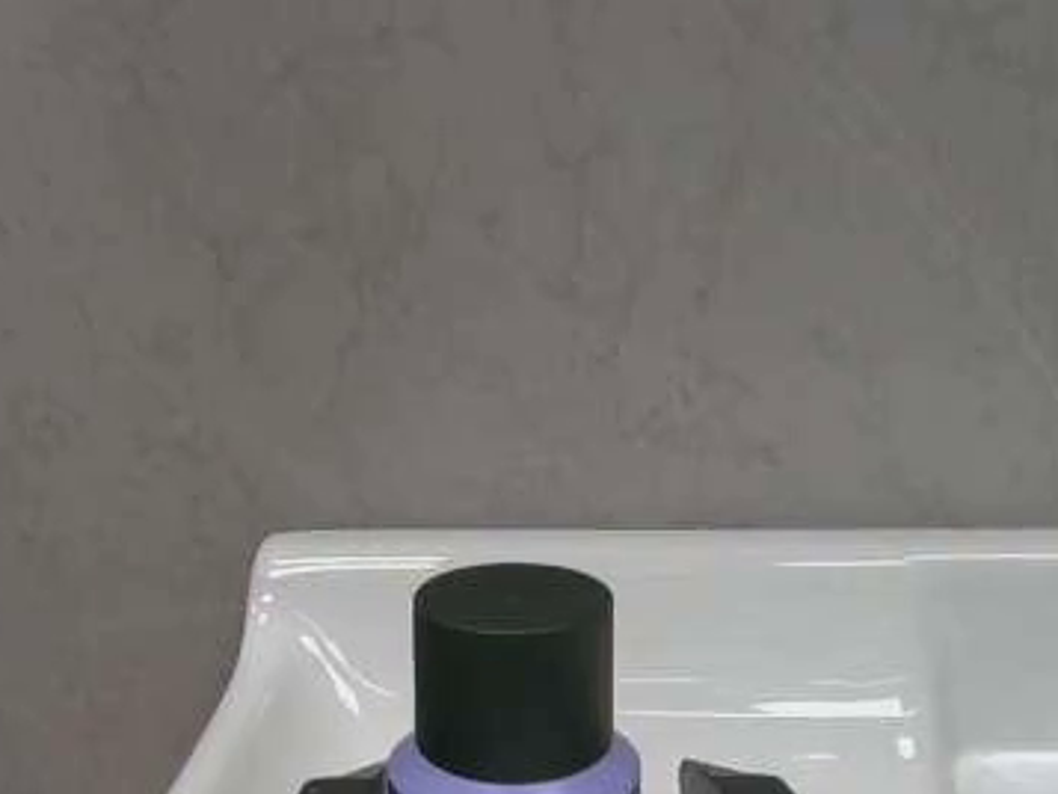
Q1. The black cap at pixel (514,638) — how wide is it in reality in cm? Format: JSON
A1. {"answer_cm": 3.2}

